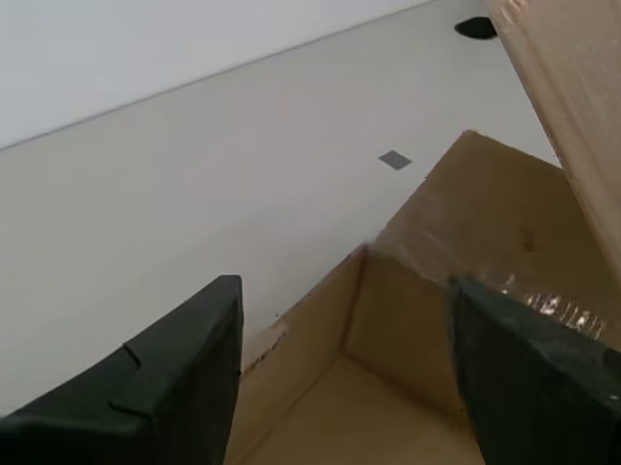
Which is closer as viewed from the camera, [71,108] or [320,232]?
[320,232]

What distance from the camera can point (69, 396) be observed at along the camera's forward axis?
0.061 m

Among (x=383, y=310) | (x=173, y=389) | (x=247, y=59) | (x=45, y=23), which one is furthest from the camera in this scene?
(x=247, y=59)

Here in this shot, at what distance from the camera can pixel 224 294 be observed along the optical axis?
0.095 metres

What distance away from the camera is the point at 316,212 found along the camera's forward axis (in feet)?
1.607

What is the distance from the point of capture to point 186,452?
0.068m

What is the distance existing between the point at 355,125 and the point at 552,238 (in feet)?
1.154

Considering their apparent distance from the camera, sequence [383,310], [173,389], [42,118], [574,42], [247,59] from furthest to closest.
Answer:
[247,59] → [42,118] → [383,310] → [574,42] → [173,389]

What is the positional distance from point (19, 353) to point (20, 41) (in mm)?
267

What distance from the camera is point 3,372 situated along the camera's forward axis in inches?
13.56

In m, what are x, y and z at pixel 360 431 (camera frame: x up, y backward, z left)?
(-0.118, -0.343, -0.030)

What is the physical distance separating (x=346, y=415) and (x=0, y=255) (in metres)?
0.276

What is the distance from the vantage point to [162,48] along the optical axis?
57.0cm

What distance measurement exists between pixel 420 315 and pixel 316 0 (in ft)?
1.709

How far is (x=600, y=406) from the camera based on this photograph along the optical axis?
62mm

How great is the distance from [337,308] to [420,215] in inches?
2.90

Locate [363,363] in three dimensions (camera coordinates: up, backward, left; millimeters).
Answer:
(-83, -365, -34)

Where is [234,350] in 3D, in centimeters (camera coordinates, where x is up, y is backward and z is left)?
(-1.9, -9.3, 1.2)

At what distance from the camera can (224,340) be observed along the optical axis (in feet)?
0.276

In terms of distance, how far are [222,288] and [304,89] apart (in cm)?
57.5

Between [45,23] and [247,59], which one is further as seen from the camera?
[247,59]

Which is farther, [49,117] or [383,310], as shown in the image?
[49,117]

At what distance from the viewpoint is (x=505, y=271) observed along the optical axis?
27.7 cm
